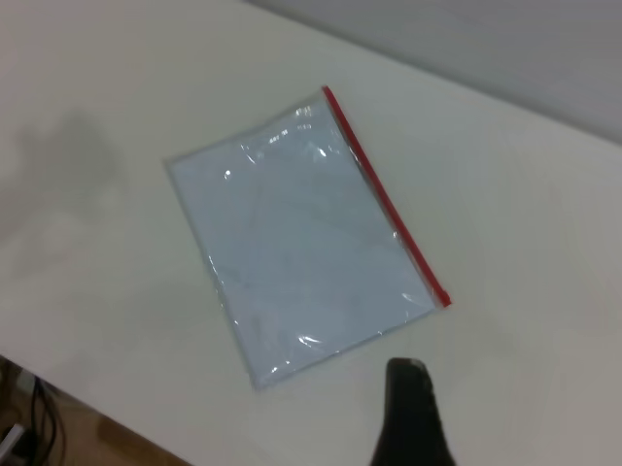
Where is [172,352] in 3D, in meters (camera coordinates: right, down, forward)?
(-0.147, 0.127, 0.655)

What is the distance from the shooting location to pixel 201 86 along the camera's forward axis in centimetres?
82.7

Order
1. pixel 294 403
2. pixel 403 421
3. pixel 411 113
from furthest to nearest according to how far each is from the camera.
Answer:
pixel 411 113, pixel 294 403, pixel 403 421

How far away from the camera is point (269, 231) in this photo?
2.363 ft

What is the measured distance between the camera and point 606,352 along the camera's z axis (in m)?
0.65

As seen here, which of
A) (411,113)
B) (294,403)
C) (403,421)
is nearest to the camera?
(403,421)

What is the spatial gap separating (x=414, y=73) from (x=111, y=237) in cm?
46.3

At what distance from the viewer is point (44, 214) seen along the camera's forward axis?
2.420ft

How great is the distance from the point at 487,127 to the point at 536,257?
0.628ft

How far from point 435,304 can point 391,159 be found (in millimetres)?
202

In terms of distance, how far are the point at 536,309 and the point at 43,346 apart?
21.76 inches

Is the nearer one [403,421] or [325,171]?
[403,421]

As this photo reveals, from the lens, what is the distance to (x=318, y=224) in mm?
723

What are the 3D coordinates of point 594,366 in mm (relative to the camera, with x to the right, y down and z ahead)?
(310, 139, 642)

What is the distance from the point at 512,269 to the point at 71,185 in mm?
552

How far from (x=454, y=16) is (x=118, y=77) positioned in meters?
0.46

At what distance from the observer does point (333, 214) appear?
2.394 ft

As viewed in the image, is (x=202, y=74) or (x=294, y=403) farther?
(x=202, y=74)

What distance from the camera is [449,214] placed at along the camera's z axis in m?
0.73

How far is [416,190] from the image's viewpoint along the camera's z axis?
743 mm

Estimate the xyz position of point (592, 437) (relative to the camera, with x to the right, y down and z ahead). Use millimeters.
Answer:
(293, 204, 610)

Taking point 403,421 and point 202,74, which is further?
point 202,74

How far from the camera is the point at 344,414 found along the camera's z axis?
0.62 metres
